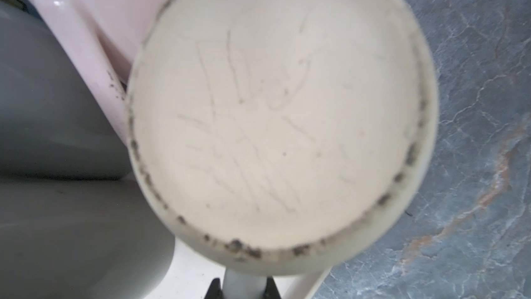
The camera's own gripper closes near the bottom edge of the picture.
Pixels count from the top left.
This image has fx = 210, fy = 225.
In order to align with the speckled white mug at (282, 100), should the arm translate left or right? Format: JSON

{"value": "right"}

